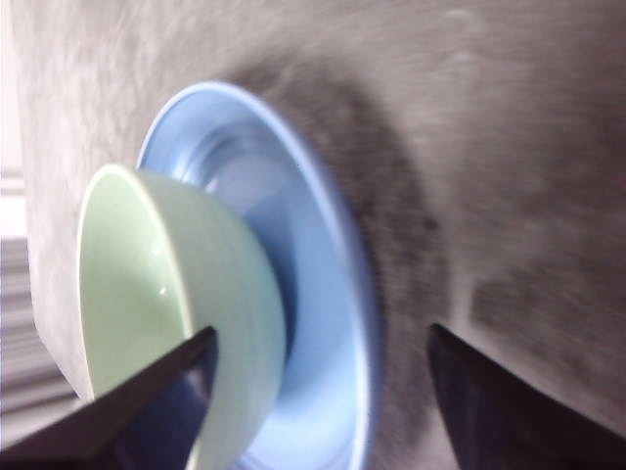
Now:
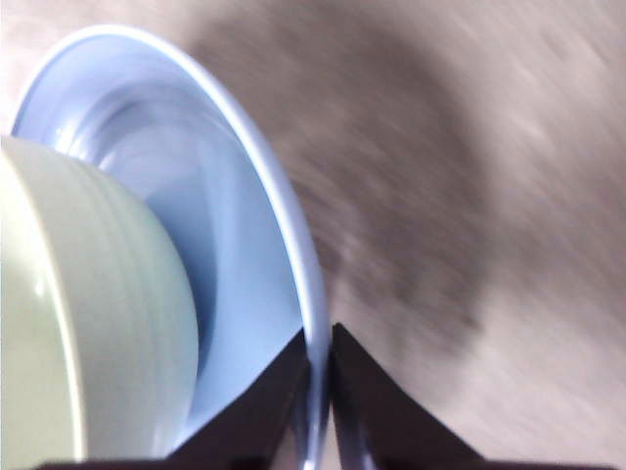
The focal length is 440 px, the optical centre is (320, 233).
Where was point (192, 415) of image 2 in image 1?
hidden
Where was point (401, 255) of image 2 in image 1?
[367, 171]
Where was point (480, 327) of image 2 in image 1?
[437, 226]
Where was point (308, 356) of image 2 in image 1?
on the gripper
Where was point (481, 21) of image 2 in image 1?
out of view
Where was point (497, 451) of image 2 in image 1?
hidden
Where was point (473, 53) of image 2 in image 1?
out of view
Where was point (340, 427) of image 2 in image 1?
on the gripper
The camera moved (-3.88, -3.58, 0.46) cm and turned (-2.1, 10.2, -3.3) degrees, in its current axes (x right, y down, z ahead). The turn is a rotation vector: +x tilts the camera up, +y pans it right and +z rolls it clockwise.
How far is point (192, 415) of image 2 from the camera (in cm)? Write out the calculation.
Same point in image 1: hidden, so can't triangulate
Estimated depth: about 17.2 cm
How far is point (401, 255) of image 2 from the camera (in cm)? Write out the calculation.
Same point in image 1: (367, 171)
Lens distortion: small
Without the rotation = (367, 171) rotated by (2.1, -10.2, 3.3) degrees = (292, 155)
Parallax in x = 292 - 401 = -109 px
Pixels from centre = 292 - 320 = -28 px
Depth = (focal length * move right - pixels from centre * move ahead) / parallax = (440 * (-3.88) - (-28) * 0.46) / (-109) = (-1707.2 - (-12.88)) / (-109) = -1694.32 / (-109) = 15.5 cm
